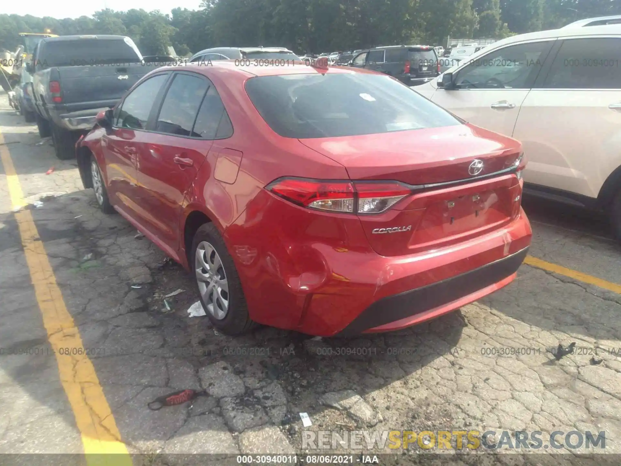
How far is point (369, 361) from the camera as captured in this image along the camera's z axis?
2.92 meters

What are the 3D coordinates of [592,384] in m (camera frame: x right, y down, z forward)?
(1.54, 0.83, 2.68)

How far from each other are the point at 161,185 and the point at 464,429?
2.52 m

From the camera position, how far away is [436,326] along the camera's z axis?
127 inches

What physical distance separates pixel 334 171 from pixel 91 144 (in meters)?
3.97

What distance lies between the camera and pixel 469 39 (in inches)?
1923

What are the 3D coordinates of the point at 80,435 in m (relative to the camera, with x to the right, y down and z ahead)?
(-1.12, 0.99, 2.39)

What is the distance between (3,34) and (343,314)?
67996mm

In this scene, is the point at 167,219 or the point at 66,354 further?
the point at 167,219

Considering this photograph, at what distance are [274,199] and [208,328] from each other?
127 centimetres

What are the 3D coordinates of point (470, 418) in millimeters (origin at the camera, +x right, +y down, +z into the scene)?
(801, 931, 2457)

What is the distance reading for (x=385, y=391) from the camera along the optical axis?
266 centimetres

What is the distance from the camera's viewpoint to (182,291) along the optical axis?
3.82 meters

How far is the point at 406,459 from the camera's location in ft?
7.35

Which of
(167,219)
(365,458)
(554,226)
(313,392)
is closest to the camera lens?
(365,458)

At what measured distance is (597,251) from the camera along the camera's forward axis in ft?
14.0

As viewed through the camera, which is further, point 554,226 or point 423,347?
point 554,226

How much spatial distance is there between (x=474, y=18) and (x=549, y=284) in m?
53.0

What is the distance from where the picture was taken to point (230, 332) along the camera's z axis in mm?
3068

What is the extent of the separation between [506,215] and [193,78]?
2300mm

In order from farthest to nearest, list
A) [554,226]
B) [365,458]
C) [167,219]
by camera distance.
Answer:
[554,226] → [167,219] → [365,458]

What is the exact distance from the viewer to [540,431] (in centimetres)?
237

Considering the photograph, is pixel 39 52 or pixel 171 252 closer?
pixel 171 252
